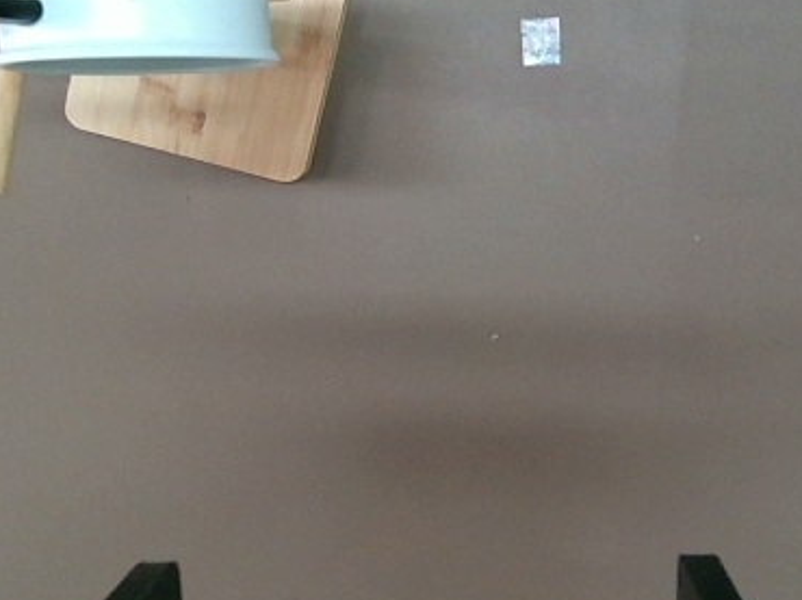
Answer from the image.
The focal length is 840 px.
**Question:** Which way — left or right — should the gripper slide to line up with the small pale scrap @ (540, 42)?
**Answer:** Right.

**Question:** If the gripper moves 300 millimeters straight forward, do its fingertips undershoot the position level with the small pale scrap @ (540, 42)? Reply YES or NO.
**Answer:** YES.

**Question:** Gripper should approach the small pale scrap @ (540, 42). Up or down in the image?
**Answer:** Up.

